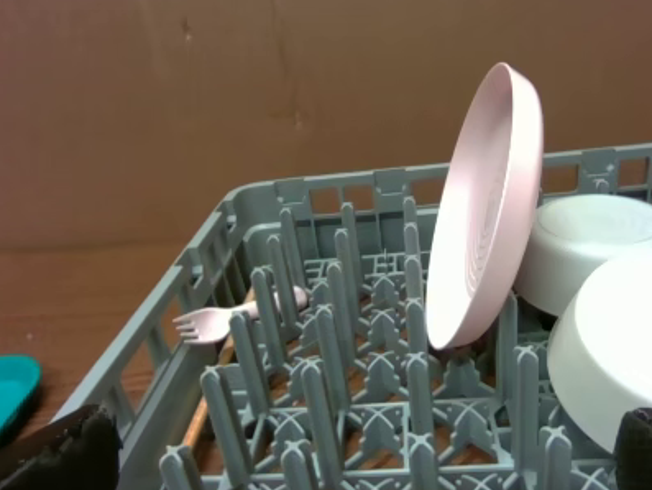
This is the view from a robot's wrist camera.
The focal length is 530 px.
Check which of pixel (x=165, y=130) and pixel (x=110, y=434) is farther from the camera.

pixel (x=165, y=130)

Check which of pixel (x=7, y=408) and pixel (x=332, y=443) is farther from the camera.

pixel (x=7, y=408)

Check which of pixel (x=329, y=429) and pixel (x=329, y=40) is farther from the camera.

pixel (x=329, y=40)

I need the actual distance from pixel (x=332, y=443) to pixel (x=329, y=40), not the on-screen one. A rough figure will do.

about 16 inches

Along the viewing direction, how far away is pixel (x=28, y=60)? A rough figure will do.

about 24 inches

